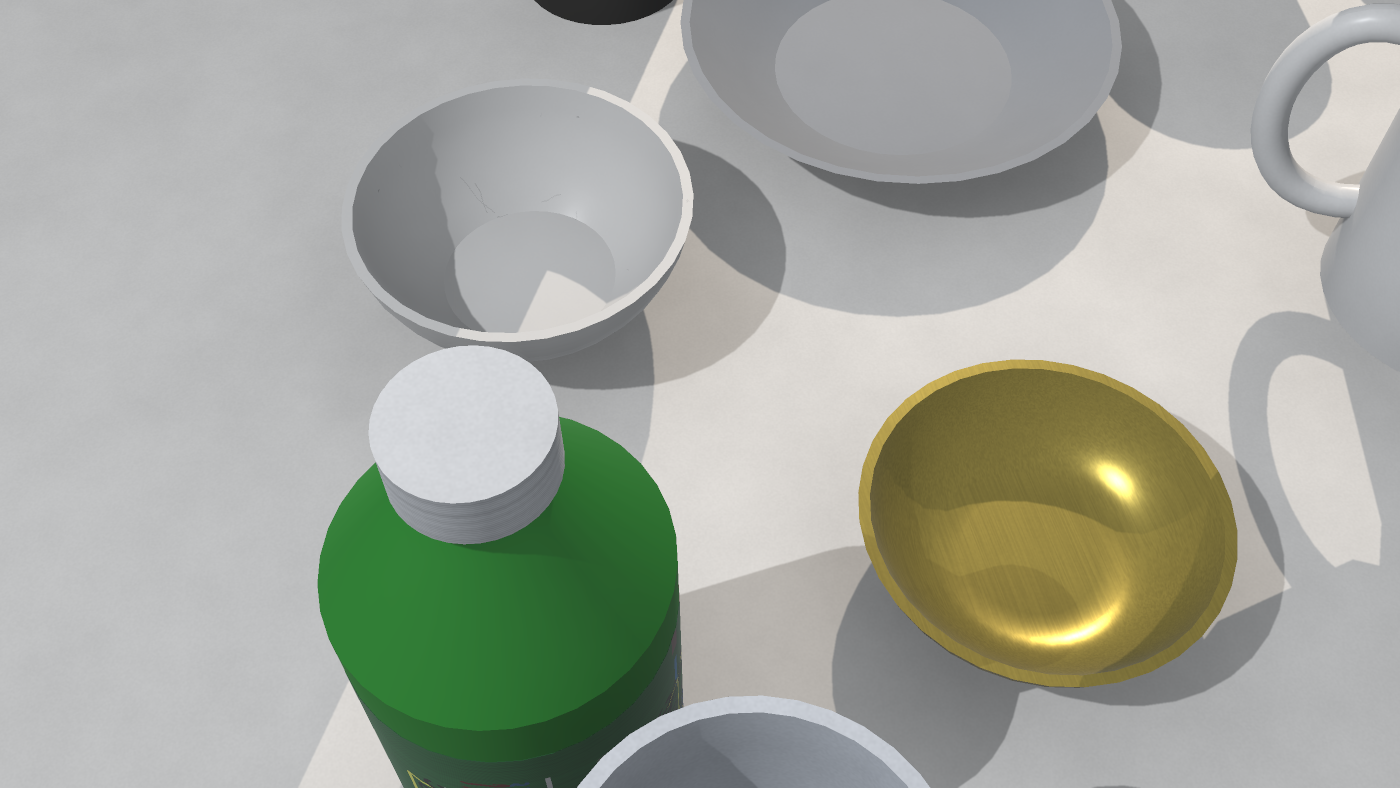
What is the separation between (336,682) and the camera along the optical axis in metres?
0.366

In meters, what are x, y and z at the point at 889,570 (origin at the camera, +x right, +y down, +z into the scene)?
(0.047, 0.044, 0.358)

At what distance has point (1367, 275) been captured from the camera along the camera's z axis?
0.411m

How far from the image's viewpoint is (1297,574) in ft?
1.254

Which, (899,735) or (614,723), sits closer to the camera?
(614,723)

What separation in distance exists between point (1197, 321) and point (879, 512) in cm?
12.9

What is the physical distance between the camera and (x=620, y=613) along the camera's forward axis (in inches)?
9.89

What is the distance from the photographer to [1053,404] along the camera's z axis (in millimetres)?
394

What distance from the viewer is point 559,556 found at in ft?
0.791

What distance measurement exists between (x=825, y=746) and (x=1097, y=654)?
0.138 m

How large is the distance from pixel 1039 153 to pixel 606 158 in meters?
0.132

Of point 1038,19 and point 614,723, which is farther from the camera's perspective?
point 1038,19

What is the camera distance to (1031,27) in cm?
48.9

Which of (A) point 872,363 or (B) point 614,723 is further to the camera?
(A) point 872,363

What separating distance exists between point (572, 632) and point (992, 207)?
26.0cm

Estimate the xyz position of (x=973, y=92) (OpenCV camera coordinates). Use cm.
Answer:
(9.1, -10.0, 48.0)

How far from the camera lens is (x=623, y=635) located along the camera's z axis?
252mm
